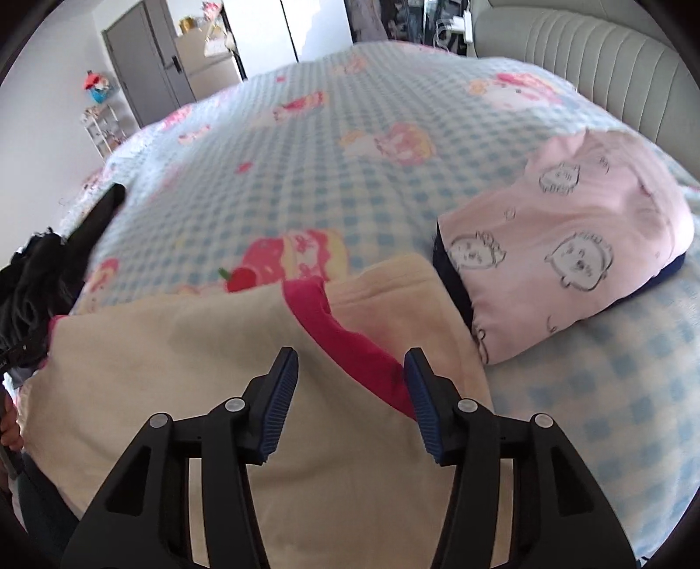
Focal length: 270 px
Q: Distance of the spot at column 537, row 391 from the lens?
1. 22.7 centimeters
2. 43.2 centimeters
3. 11.9 centimeters
A: 3
Q: What distance separates the spot at column 474, row 267 from the camera?
1. 15.9 centimeters
2. 7.3 centimeters
3. 3.3 centimeters
4. 34.6 centimeters
A: 1
Q: Estimate the distance from the camera to the spot at column 178, row 99.
1. 59.7 centimeters
2. 103.1 centimeters
3. 178.0 centimeters
A: 3
Q: Which is the more distant of the spot at column 176, row 379 and the spot at column 238, row 261?
1. the spot at column 176, row 379
2. the spot at column 238, row 261
A: 2
Q: the spot at column 117, row 324 further from lens than the spot at column 260, row 416
1. No
2. Yes
A: 2
Q: Length of the straight line joining the spot at column 178, row 99 and the spot at column 537, row 391?
1. 167.9 centimeters
2. 309.9 centimeters
A: 2
